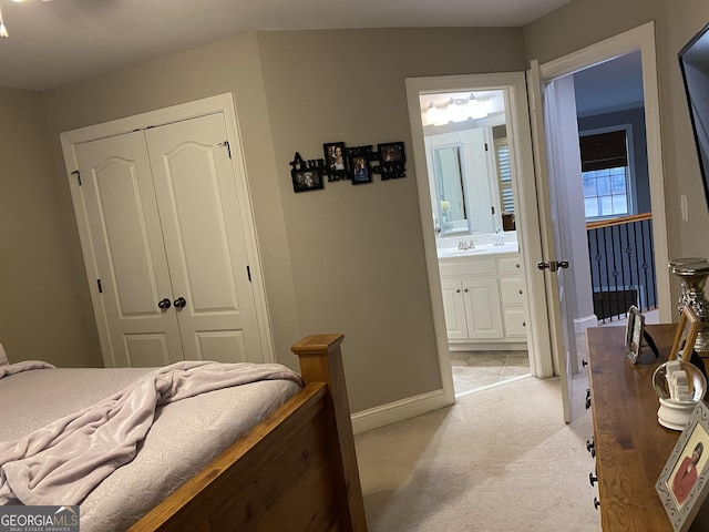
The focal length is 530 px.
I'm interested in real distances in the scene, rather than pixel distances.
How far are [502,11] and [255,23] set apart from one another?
4.56 feet

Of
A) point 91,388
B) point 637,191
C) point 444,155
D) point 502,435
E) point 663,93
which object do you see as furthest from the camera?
point 637,191

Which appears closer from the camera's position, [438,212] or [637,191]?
[438,212]

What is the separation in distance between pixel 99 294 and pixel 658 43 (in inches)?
140

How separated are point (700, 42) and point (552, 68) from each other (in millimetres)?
1524

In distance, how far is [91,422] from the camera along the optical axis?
1.50 m

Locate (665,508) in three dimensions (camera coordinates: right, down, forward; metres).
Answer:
(0.54, 0.42, 0.92)

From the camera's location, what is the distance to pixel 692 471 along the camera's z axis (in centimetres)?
88

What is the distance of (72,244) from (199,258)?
1030 mm

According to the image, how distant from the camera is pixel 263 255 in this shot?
3.03m

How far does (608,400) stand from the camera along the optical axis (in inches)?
54.0

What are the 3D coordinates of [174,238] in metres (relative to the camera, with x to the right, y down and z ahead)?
(-1.11, -0.17, 3.26)

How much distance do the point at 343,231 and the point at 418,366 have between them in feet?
3.22

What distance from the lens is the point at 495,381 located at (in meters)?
3.79

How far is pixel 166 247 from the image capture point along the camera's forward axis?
3301 millimetres

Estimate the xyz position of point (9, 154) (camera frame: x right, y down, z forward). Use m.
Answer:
(-2.15, -0.69, 3.29)

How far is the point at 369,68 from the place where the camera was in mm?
3051

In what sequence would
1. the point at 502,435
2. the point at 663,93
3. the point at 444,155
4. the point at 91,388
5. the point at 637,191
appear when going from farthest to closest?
the point at 637,191 → the point at 444,155 → the point at 502,435 → the point at 663,93 → the point at 91,388

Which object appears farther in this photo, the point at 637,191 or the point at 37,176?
the point at 637,191

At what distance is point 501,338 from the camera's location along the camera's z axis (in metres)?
4.39

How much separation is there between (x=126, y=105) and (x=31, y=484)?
8.54ft

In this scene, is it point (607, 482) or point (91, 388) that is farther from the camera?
point (91, 388)

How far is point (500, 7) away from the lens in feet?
9.58
